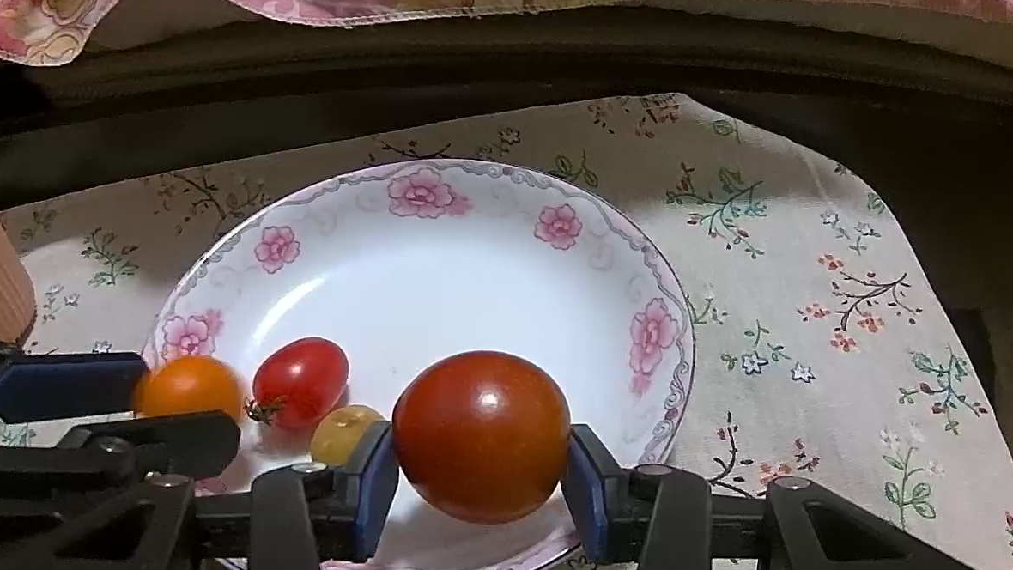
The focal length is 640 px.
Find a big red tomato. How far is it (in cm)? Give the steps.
Location: (481, 437)
Opposite edges: (393, 437), (567, 437)
Apparent size = 567 - 393 = 174 px
Physical size ≈ 3.7 cm
Depth = focal length · physical size / apparent size = 640 · 3.7 / 174 = 13.6 cm
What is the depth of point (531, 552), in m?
0.145
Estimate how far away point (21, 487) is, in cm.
9.1
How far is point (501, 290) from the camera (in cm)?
24.6
